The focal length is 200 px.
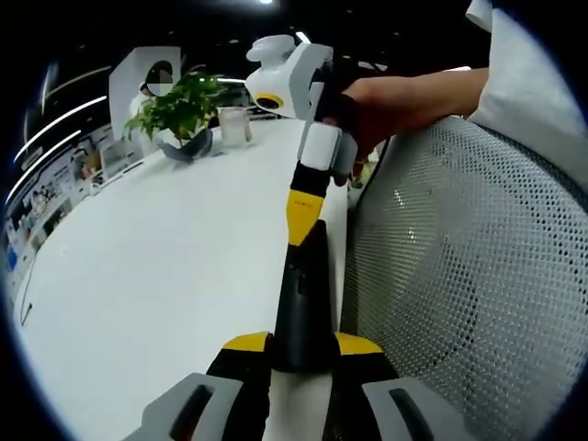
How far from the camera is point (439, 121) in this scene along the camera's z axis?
0.400ft

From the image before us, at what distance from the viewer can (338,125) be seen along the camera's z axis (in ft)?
0.386

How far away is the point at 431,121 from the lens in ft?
0.416

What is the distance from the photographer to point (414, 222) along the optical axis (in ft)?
0.454

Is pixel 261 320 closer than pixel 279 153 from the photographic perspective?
Yes

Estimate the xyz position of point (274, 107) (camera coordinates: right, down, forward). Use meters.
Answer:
(-0.029, -0.123, 0.156)

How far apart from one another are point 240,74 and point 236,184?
16.756ft

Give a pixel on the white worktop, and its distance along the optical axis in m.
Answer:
(156, 266), 0.173 m

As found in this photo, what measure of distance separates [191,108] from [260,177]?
1.301 feet

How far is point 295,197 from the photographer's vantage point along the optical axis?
0.456 ft

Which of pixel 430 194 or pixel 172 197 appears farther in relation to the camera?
pixel 172 197

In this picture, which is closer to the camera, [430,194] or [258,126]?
[430,194]

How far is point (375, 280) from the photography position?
0.522 feet

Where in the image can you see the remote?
(303,303)

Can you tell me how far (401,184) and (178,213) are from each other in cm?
30.5

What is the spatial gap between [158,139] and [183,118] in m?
0.134

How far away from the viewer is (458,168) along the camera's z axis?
0.103 metres

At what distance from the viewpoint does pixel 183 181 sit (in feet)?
1.204

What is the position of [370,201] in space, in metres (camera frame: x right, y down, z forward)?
(0.075, -0.039, 0.208)
